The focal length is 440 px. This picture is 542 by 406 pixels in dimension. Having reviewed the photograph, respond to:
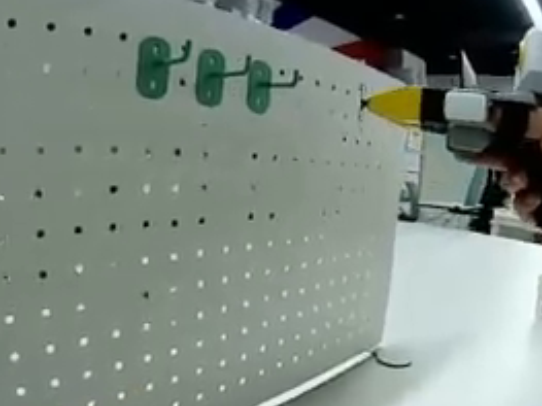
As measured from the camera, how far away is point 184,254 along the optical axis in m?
0.326

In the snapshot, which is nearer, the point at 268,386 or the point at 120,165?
the point at 120,165

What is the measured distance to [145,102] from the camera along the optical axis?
0.286 metres

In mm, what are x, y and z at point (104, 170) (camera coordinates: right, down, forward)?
(-108, -23, 270)

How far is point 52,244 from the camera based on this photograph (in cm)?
24.9

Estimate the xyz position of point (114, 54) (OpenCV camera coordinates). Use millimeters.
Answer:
(-102, -100, 264)

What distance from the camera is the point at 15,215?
0.753ft

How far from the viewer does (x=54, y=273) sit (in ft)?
0.824

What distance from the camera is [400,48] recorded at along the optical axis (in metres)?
5.034

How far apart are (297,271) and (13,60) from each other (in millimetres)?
316

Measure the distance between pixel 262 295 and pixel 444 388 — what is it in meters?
0.274

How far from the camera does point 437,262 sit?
1210mm

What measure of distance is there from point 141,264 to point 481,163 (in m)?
0.270

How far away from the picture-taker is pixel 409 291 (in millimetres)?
898

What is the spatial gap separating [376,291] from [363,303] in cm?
3.1

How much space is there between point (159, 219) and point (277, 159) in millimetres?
127

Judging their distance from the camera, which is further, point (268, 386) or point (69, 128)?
point (268, 386)

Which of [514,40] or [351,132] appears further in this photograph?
[514,40]

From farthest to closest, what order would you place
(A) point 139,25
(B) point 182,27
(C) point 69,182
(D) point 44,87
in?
1. (B) point 182,27
2. (A) point 139,25
3. (C) point 69,182
4. (D) point 44,87

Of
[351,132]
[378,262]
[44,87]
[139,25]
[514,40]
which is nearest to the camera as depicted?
[44,87]

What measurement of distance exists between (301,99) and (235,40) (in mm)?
94

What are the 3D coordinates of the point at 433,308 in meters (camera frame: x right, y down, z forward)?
(0.318, 0.198, 0.789)

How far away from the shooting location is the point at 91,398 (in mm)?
274
